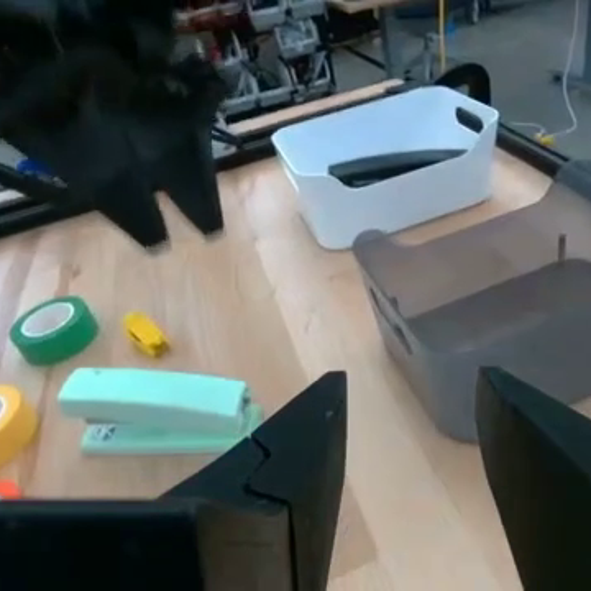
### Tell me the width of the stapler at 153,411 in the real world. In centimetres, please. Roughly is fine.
5

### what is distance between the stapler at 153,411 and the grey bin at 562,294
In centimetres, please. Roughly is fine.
29

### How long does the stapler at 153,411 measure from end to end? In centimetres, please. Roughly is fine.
12

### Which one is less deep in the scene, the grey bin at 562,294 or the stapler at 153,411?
stapler

